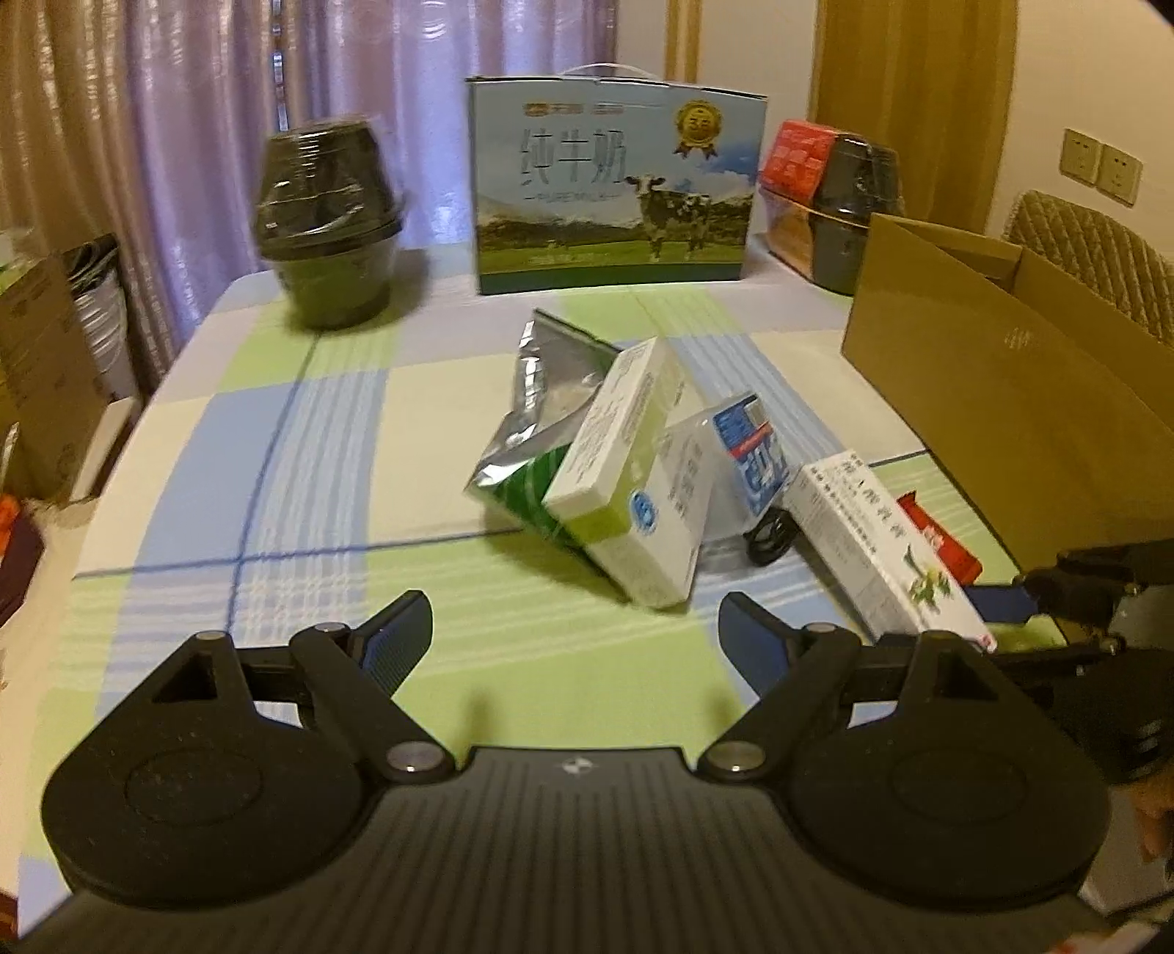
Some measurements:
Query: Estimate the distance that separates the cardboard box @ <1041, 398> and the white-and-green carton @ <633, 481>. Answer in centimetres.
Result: 23.6 centimetres
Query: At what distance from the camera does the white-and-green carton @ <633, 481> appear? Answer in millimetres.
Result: 220 millimetres
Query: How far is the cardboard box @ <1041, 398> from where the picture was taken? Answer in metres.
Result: 0.219 metres
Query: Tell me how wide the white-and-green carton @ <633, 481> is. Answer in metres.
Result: 0.065 metres
